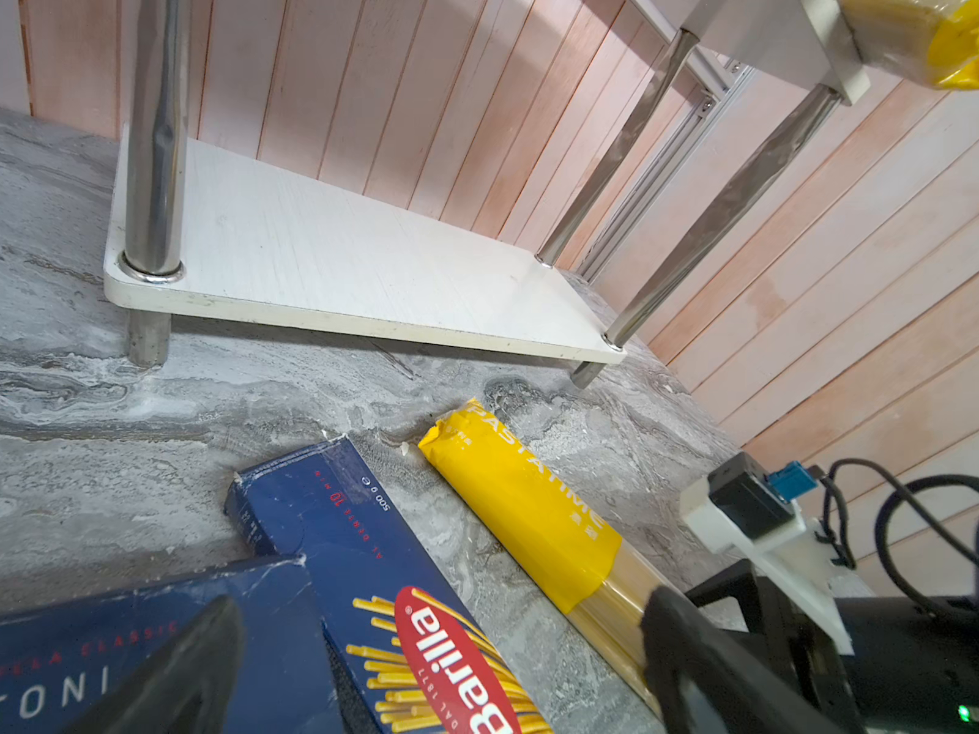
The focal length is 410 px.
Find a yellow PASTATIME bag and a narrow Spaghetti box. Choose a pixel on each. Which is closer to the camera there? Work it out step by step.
Yellow PASTATIME bag: at (561, 541), depth ≈ 27.6 cm
Narrow Spaghetti box: at (312, 506), depth ≈ 21.1 cm
Comparison: 21.1 < 27.6
Answer: narrow Spaghetti box
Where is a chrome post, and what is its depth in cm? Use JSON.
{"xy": [757, 174], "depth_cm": 37.6}
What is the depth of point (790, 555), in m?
0.23
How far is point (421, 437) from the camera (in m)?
0.33
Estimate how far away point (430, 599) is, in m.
0.20
